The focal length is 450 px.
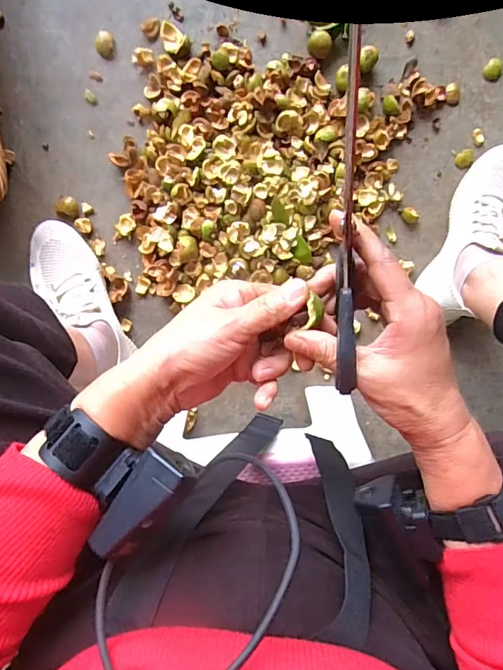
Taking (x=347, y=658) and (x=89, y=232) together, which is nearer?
(x=347, y=658)

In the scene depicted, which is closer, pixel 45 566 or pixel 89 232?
pixel 45 566

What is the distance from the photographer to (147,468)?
264mm

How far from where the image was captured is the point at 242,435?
46.8 centimetres

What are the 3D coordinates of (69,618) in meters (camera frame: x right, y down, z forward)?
(-0.128, 0.199, 0.312)

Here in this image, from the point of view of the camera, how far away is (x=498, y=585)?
269 mm

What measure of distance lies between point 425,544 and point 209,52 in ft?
1.974

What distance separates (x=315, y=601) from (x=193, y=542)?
0.088 m

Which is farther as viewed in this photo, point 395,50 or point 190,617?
point 395,50

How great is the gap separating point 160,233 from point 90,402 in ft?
1.225

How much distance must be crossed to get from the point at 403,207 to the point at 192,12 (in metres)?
0.376

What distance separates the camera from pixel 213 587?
0.289 m

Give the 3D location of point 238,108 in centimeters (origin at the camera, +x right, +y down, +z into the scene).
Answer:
(-1.7, -29.6, 58.1)

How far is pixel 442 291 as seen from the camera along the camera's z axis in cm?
57.9

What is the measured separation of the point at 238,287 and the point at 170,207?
0.339m

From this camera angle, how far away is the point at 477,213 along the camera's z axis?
0.555 metres

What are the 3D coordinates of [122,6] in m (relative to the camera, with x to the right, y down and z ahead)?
(-0.167, -0.426, 0.577)

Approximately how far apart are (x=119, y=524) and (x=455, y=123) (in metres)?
0.631

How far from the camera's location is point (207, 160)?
1.901 feet

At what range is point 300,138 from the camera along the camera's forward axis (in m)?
0.593

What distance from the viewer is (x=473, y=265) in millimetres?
532
